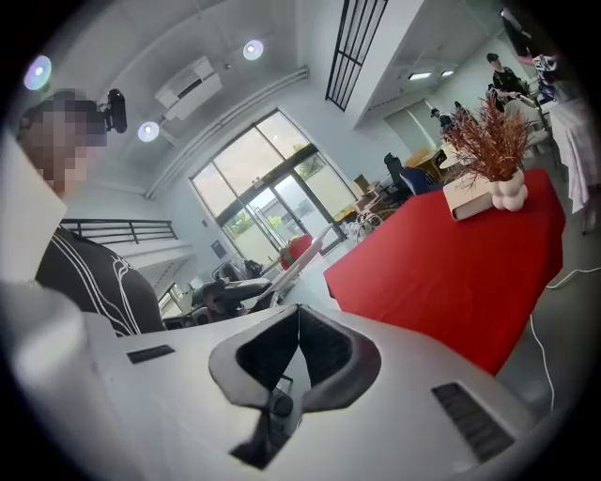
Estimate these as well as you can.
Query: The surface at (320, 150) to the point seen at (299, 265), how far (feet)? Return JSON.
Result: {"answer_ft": 13.4}
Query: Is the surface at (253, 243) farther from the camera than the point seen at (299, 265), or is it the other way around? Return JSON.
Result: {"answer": "surface at (253, 243)"}
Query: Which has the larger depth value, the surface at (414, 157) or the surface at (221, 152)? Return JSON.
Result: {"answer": "surface at (221, 152)"}
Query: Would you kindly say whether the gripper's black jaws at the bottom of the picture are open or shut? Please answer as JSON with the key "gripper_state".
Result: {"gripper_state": "open"}
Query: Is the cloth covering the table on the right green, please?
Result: No, the cloth covering that table is red.
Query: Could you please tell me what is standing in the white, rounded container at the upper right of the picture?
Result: It is a bunch of reddish-brown, branch-like dried plants.
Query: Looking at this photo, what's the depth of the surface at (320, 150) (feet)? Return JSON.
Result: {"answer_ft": 11.3}
